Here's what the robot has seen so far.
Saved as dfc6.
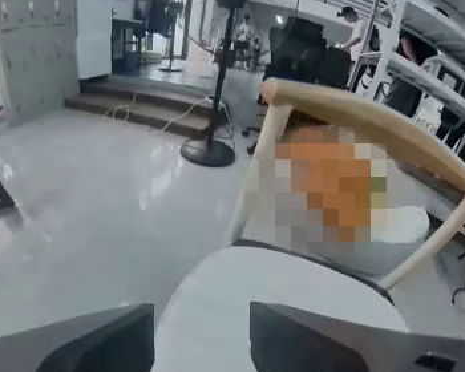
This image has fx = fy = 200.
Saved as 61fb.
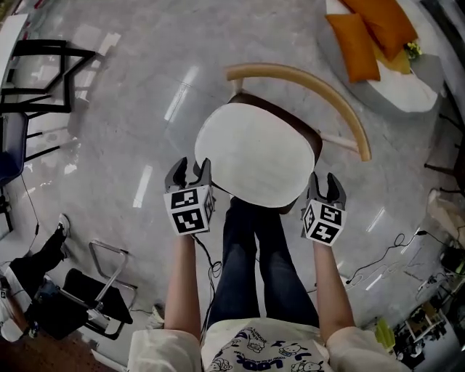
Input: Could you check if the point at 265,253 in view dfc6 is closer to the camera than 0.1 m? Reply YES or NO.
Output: NO
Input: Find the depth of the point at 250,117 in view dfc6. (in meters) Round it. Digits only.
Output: 2.1
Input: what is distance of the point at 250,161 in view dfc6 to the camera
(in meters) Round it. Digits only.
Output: 1.6
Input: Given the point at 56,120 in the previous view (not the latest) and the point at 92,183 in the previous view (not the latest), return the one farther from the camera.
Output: point at 56,120 in the previous view (not the latest)
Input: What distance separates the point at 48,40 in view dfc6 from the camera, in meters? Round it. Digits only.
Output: 1.3
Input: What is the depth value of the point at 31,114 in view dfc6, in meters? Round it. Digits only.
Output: 1.5
